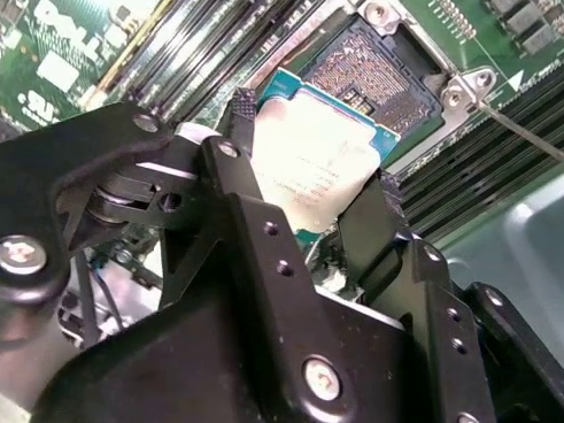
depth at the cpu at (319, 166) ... 5.8 in
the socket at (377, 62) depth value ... 6.7 in
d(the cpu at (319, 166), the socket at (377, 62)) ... 2.1 in
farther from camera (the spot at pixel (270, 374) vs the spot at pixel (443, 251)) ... the spot at pixel (443, 251)
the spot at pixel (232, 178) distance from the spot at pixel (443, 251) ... 6.3 in
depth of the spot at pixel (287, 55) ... 6.7 in
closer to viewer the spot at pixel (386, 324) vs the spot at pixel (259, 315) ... the spot at pixel (259, 315)
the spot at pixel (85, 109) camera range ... 7.3 in
